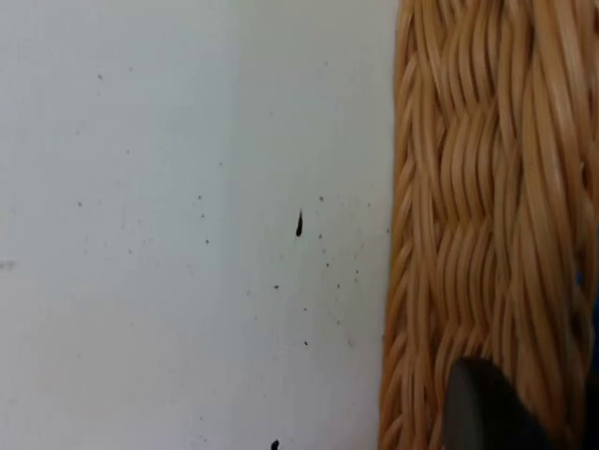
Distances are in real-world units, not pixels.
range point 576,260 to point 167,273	8 centimeters
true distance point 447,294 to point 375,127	5 centimeters
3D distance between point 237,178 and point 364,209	4 centimeters
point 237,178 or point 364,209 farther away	point 364,209
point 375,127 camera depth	15 centimeters
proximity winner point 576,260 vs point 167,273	point 576,260
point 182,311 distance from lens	13 centimeters
